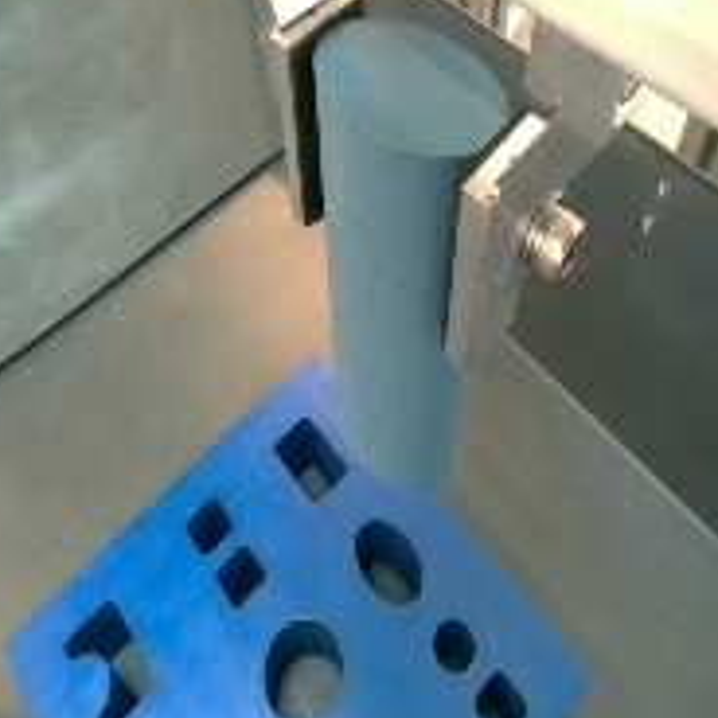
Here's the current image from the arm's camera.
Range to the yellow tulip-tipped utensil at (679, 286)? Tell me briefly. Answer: This image doesn't seem to have a yellow tulip-tipped utensil in it.
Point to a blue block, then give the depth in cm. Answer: (298, 626), 33.9 cm
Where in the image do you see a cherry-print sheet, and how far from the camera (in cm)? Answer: I can't see the cherry-print sheet here.
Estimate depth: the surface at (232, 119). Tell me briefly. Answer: It's roughly 56.6 cm from the lens.
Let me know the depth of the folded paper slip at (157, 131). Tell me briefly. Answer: I don't see a folded paper slip.
